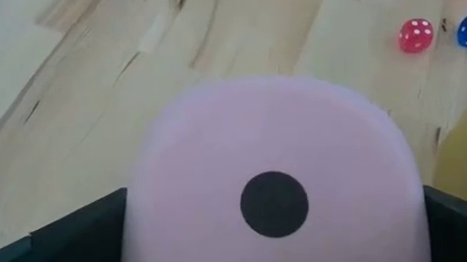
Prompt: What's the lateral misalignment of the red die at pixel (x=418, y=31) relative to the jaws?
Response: For the red die at pixel (x=418, y=31): 0.086m to the right.

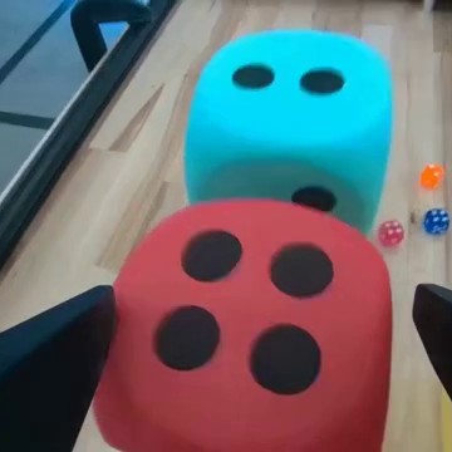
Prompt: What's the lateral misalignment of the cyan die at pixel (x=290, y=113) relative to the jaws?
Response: For the cyan die at pixel (x=290, y=113): 0.011m to the right.

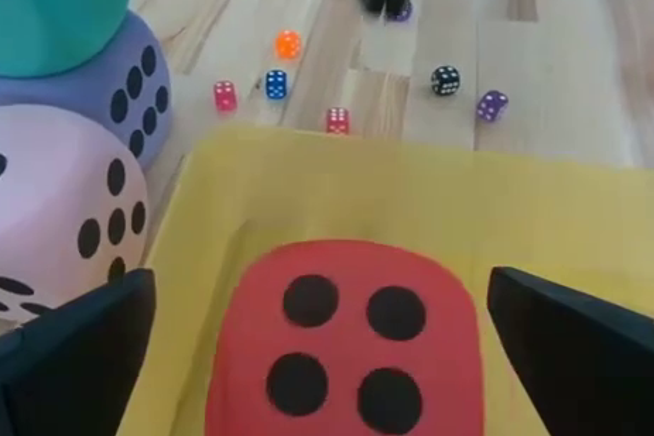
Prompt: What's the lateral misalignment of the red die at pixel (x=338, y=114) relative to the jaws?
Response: For the red die at pixel (x=338, y=114): 0.022m to the right.

